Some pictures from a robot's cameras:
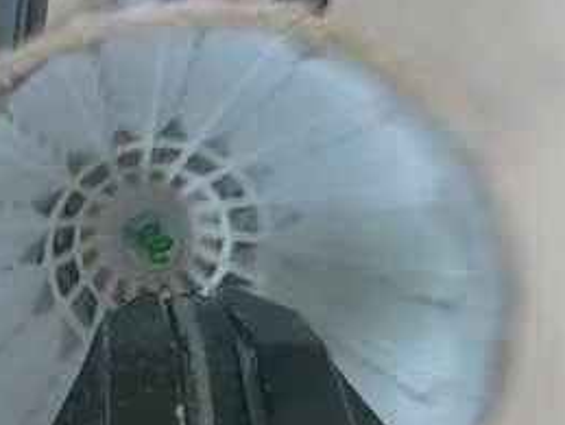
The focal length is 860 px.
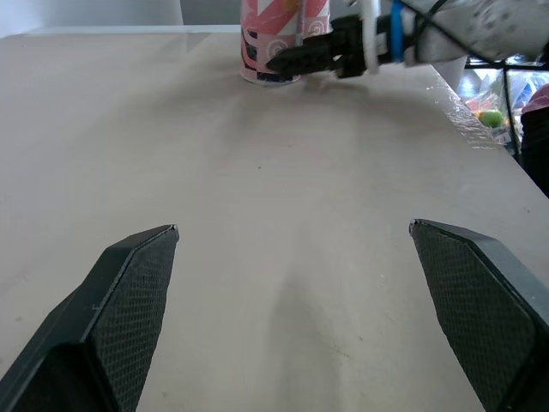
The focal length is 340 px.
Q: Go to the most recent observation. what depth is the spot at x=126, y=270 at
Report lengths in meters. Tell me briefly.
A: About 0.070 metres from the camera.
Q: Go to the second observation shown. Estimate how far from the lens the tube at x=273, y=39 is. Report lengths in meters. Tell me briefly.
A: Approximately 0.352 metres.
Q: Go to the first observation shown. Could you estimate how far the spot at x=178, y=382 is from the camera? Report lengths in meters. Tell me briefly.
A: 0.070 metres from the camera.
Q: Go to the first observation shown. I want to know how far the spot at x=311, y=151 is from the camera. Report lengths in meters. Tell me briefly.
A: Somewhere near 0.118 metres.
